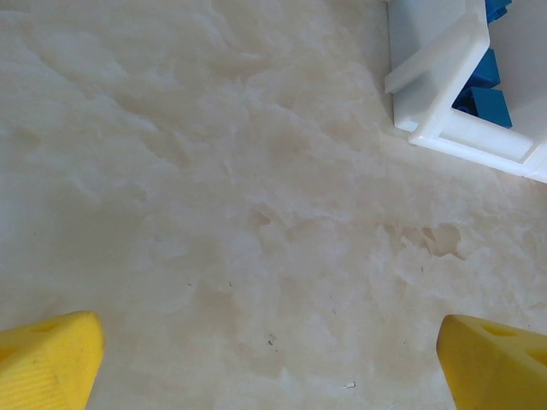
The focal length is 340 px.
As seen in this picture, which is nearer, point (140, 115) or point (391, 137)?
point (140, 115)

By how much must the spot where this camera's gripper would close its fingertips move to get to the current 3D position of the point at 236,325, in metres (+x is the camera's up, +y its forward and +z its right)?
(-0.027, 0.081, -0.017)

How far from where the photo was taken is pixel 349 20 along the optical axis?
0.867 feet

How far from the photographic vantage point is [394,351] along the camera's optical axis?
8.28 inches

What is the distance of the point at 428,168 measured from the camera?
10.30 inches

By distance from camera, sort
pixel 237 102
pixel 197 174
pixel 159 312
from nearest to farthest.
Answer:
pixel 159 312
pixel 197 174
pixel 237 102

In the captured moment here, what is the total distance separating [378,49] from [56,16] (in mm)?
223

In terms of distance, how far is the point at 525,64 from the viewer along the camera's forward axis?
10.61 inches

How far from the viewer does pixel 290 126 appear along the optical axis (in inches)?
8.57

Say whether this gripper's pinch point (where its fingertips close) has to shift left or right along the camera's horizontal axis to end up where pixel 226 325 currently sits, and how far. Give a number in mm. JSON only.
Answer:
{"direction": "left", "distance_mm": 22}

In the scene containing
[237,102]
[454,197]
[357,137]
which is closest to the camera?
[237,102]

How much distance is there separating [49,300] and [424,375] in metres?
0.220

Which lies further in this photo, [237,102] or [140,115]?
[237,102]

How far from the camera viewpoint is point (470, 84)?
265 millimetres

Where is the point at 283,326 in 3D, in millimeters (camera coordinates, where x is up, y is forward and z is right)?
(-65, 185, 9)

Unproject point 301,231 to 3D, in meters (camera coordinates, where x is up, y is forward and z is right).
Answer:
(-0.015, 0.203, 0.020)

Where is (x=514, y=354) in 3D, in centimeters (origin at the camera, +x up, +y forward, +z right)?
(-3.0, 6.8, 5.1)

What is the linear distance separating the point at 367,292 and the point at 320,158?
0.299 feet

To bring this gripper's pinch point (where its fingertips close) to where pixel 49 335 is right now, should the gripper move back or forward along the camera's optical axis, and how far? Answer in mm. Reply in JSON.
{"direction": "back", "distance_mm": 19}

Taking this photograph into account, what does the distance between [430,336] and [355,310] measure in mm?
64

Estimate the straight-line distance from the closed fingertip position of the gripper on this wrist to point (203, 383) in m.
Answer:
0.091

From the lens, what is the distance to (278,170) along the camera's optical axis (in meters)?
0.207

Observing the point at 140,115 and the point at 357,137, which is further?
the point at 357,137

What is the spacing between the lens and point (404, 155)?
254 millimetres

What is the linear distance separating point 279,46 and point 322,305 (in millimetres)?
172

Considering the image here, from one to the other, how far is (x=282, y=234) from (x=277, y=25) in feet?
0.483

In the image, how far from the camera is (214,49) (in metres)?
0.208
